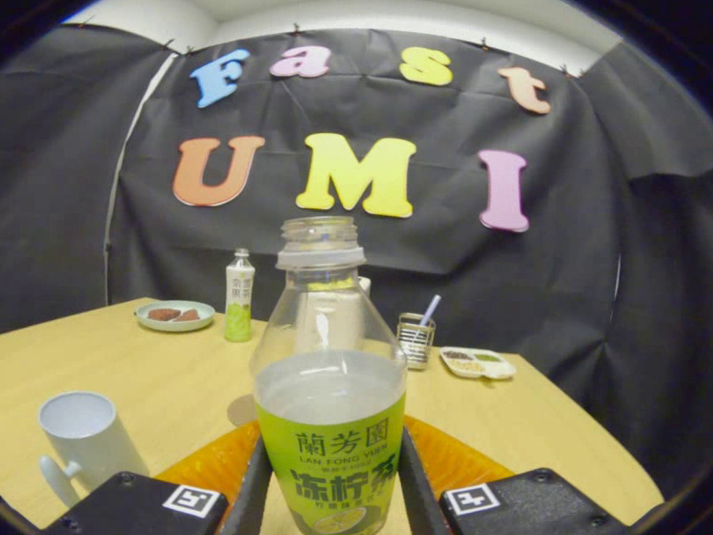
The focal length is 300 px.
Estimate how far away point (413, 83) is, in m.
0.67
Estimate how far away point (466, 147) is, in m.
0.69
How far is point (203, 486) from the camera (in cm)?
7.4
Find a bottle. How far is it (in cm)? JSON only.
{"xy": [326, 359], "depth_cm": 9.8}
